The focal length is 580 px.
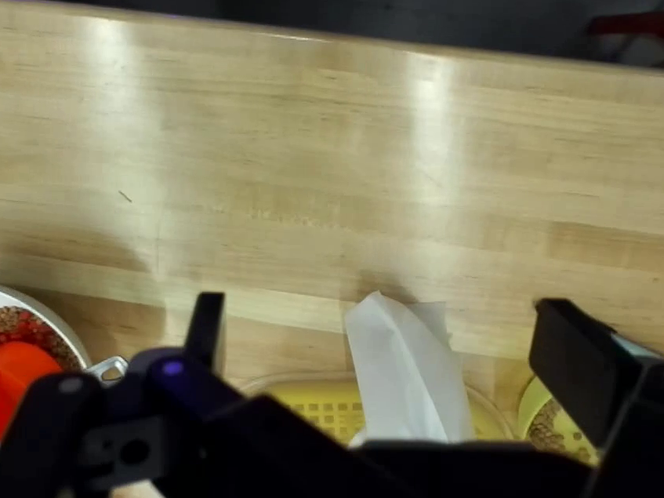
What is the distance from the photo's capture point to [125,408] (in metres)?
0.11

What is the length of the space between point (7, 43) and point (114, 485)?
1.186 ft

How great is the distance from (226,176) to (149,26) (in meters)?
0.11

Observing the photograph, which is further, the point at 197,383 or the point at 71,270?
the point at 71,270

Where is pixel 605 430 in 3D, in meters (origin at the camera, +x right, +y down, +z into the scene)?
(0.062, 0.042, 0.137)

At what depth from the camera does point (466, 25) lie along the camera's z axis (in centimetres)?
143.7

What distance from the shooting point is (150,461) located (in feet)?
0.36

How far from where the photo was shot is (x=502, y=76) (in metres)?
0.37

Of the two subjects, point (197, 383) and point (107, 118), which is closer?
point (197, 383)

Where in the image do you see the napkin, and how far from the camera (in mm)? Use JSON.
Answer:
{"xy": [403, 368], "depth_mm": 371}

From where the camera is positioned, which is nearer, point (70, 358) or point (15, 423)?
point (15, 423)

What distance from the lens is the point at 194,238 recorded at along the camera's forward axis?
407 millimetres

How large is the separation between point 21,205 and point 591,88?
393 millimetres

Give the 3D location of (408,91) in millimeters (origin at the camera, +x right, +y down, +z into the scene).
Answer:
(48, -101, 375)

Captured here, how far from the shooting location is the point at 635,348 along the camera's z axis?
0.42m

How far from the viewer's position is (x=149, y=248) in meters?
0.41

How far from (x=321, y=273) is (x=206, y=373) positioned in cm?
30.1

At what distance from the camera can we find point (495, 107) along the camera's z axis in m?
0.38
